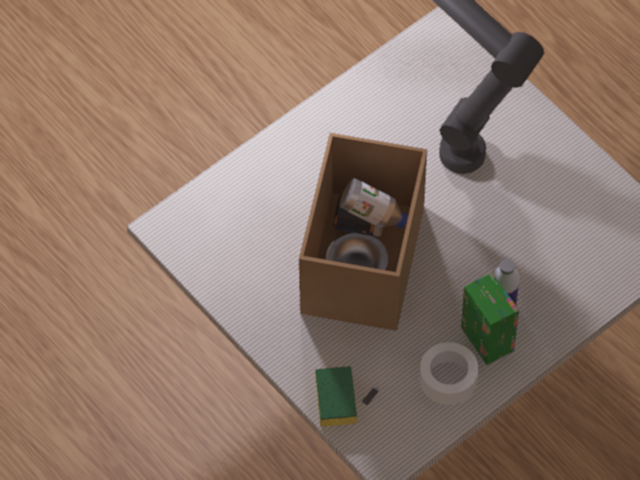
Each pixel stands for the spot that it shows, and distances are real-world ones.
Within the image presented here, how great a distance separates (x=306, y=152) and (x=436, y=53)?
1.229ft

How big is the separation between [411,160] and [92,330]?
110.2cm

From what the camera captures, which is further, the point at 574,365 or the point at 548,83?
the point at 548,83

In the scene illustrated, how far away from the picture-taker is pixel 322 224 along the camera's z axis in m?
5.413

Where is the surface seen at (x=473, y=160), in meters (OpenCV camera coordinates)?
(0.319, -0.165, 5.500)

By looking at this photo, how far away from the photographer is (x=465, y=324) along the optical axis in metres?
5.298

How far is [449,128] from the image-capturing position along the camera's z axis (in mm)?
5411

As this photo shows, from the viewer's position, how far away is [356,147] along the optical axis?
5.331 meters

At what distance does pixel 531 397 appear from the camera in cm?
599.6

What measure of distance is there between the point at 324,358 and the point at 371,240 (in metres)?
0.278

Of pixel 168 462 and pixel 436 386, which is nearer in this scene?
pixel 436 386

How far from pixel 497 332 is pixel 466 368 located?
119 millimetres

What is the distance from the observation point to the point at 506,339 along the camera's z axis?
17.199 feet

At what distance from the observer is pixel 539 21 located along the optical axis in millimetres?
6528

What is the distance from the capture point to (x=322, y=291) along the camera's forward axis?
5.259 m

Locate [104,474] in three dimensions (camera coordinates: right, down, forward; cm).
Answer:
(-48.0, 52.2, 590.4)

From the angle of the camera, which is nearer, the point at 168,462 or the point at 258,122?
the point at 168,462

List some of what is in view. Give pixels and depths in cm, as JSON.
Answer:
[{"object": "sponge", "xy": [335, 396], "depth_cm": 521.8}, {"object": "bottle", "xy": [372, 205], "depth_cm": 528.6}]
